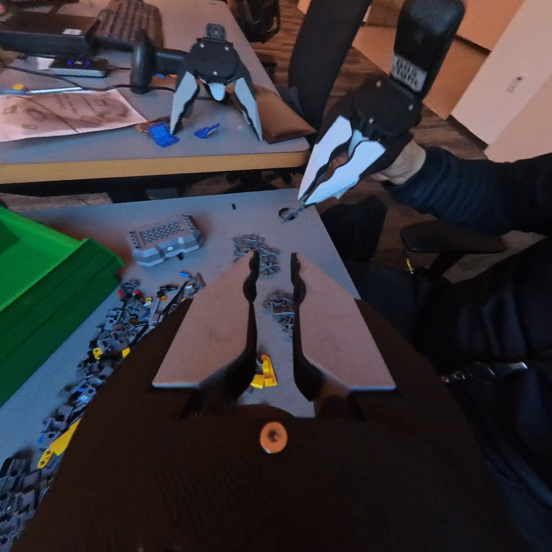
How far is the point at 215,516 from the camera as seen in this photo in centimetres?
4.0

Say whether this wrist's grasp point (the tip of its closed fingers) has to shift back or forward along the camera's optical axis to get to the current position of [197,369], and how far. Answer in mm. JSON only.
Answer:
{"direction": "back", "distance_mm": 84}

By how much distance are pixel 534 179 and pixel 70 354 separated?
0.657 m

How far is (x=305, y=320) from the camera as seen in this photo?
8.5 cm

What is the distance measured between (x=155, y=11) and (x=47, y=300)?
108.5 centimetres

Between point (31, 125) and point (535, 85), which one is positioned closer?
point (31, 125)

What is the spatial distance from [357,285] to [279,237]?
18.8 cm

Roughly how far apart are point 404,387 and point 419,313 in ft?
1.480

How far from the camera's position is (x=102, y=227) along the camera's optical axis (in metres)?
0.394

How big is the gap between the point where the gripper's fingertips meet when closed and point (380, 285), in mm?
387

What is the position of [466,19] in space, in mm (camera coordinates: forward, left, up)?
(3721, -3061, 4128)

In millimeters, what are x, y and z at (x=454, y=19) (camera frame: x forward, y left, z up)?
(167, -129, 185)

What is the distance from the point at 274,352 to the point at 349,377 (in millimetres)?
255

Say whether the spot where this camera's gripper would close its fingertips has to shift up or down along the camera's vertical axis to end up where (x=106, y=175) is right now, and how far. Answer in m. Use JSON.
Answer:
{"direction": "up", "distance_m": 0.152}

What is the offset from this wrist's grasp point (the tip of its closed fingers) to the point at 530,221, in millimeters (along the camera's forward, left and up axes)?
(194, -380, 66)

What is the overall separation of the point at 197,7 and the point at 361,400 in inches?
57.81

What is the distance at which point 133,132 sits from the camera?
0.415 m

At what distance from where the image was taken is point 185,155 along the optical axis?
0.396 m

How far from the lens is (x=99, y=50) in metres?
0.598

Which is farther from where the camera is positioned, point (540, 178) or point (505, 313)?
point (540, 178)

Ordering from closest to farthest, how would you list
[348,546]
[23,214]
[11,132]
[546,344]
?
1. [348,546]
2. [546,344]
3. [11,132]
4. [23,214]

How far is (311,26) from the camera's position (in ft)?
2.934

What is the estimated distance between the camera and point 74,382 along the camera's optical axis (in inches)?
10.53

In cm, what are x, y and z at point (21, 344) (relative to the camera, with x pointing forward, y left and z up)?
(23.9, 26.3, -7.1)

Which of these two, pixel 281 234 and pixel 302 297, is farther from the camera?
pixel 281 234

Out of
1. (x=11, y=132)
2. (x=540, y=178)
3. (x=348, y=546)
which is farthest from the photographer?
(x=11, y=132)

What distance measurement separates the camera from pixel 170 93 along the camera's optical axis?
0.511 m
